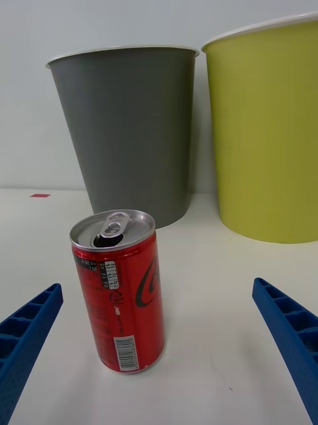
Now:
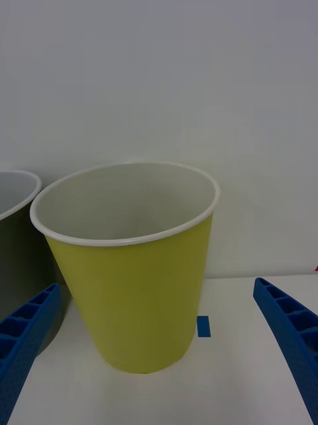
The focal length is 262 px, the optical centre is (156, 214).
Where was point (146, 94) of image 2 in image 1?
out of view
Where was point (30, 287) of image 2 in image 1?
[179, 145]
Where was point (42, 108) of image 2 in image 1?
[200, 0]
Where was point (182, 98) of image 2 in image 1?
out of view
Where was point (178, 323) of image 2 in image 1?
out of view
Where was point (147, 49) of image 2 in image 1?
out of view
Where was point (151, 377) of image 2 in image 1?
[294, 246]
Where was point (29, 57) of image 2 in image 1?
out of view
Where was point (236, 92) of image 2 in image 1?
out of view
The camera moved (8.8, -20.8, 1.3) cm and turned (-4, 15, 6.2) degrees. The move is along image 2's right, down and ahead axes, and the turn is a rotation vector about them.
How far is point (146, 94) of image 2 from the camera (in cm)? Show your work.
Match in image 1: out of view, so can't triangulate
Depth ≈ 34.2 cm
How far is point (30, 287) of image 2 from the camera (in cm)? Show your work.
Match in image 1: (179, 145)
Lens distortion: small
Corrected for the turn = (179, 145) rotated by (4, -15, -6.2) degrees = (101, 125)
Shift in y = 125 - 287 = -162 px
Pixels from centre = 125 - 214 = -89 px
Depth = (focal length × move down - pixels from centre × move ahead) / shift = (262 × (-20.8) - (-89) × 1.3) / (-162) = (-5449.6 - (-115.7)) / (-162) = -5333.9 / (-162) = 32.9 cm
